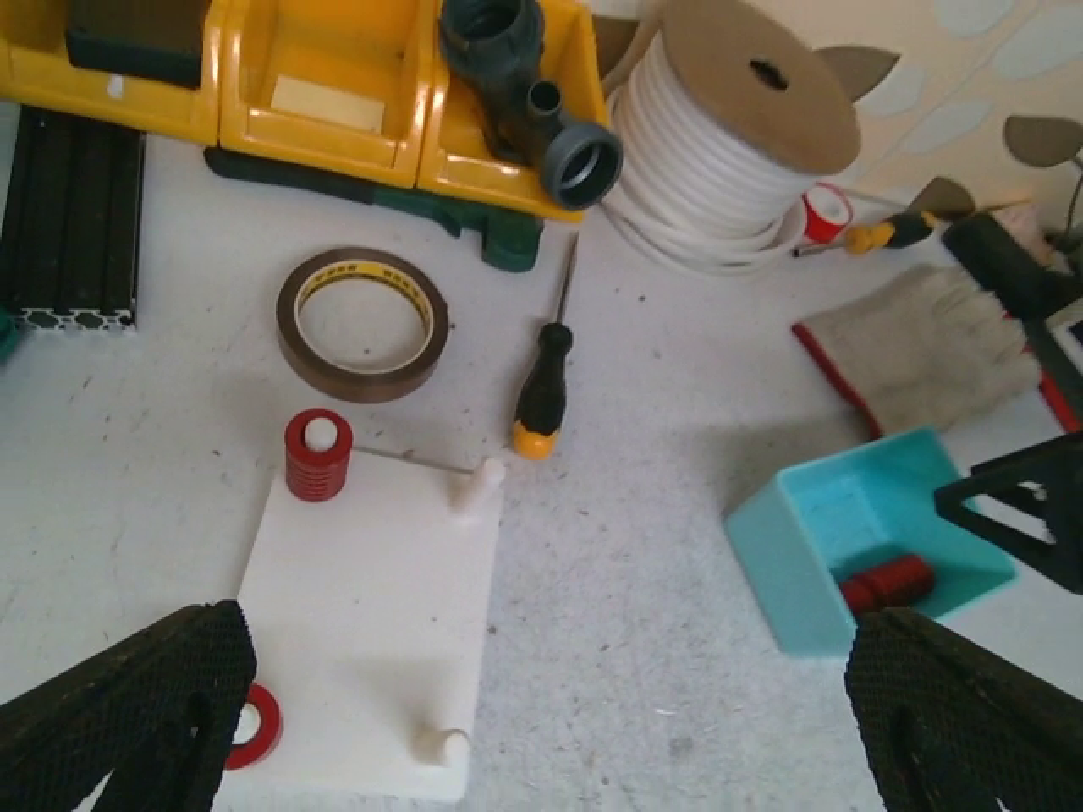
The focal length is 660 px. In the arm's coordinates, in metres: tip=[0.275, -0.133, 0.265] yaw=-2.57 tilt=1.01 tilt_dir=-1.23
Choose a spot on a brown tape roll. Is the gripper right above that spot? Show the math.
Brown tape roll: at (364, 383)
Spot straight below the gripper: (374, 744)
Error right in the image ~ -0.030 m
Error up in the image ~ 0.182 m
Image right, in the arm's axes = (cos(yaw), sin(yaw)) = (cos(-2.57), sin(-2.57)) = (-0.841, -0.541)
Image up, in the arm's axes = (-sin(yaw), cos(yaw)) = (0.541, -0.841)
Move = error right * image right + error up * image up = -0.030 * (-0.841, -0.541) + 0.182 * (0.541, -0.841) = (0.124, -0.137) m
New position = tip + move = (0.275, -0.133) + (0.124, -0.137) = (0.399, -0.270) m
Distance to move = sqrt(0.124**2 + (-0.137)**2) = 0.185 m
Lined up (within 0.02 m)? 0.185 >= 0.02, so no
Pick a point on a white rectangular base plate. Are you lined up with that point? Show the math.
White rectangular base plate: at (364, 626)
Spot straight below the gripper: (374, 744)
Error right in the image ~ -0.011 m
Error up in the image ~ 0.051 m
Image right, in the arm's axes = (cos(yaw), sin(yaw)) = (cos(-2.57), sin(-2.57)) = (-0.841, -0.541)
Image up, in the arm's axes = (-sin(yaw), cos(yaw)) = (0.541, -0.841)
Move = error right * image right + error up * image up = -0.011 * (-0.841, -0.541) + 0.051 * (0.541, -0.841) = (0.037, -0.037) m
New position = tip + move = (0.275, -0.133) + (0.037, -0.037) = (0.312, -0.170) m
Distance to move = sqrt(0.037**2 + (-0.037)**2) = 0.052 m
Lined up (within 0.02 m)? 0.052 >= 0.02, so no
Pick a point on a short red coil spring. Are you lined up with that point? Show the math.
Short red coil spring: at (317, 454)
Spot straight below the gripper: (374, 744)
Error right in the image ~ -0.045 m
Error up in the image ~ 0.115 m
Image right, in the arm's axes = (cos(yaw), sin(yaw)) = (cos(-2.57), sin(-2.57)) = (-0.841, -0.541)
Image up, in the arm's axes = (-sin(yaw), cos(yaw)) = (0.541, -0.841)
Move = error right * image right + error up * image up = -0.045 * (-0.841, -0.541) + 0.115 * (0.541, -0.841) = (0.100, -0.072) m
New position = tip + move = (0.275, -0.133) + (0.100, -0.072) = (0.375, -0.205) m
Distance to move = sqrt(0.100**2 + (-0.072)**2) = 0.123 m
Lined up (within 0.02 m)? 0.123 >= 0.02, so no
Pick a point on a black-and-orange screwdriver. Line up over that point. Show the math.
Black-and-orange screwdriver: at (544, 381)
Spot straight below the gripper: (374, 744)
Error right in the image ~ 0.074 m
Error up in the image ~ 0.201 m
Image right, in the arm's axes = (cos(yaw), sin(yaw)) = (cos(-2.57), sin(-2.57)) = (-0.841, -0.541)
Image up, in the arm's axes = (-sin(yaw), cos(yaw)) = (0.541, -0.841)
Move = error right * image right + error up * image up = 0.074 * (-0.841, -0.541) + 0.201 * (0.541, -0.841) = (0.047, -0.209) m
New position = tip + move = (0.275, -0.133) + (0.047, -0.209) = (0.322, -0.342) m
Distance to move = sqrt(0.047**2 + (-0.209)**2) = 0.214 m
Lined up before the move (within 0.02 m)? 0.214 >= 0.02, so no
